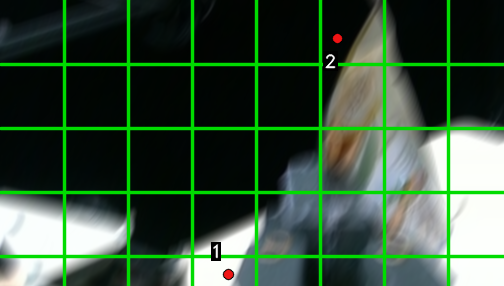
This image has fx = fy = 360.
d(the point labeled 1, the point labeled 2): 79 centimetres.
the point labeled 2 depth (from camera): 102 centimetres.
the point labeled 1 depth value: 44 centimetres.
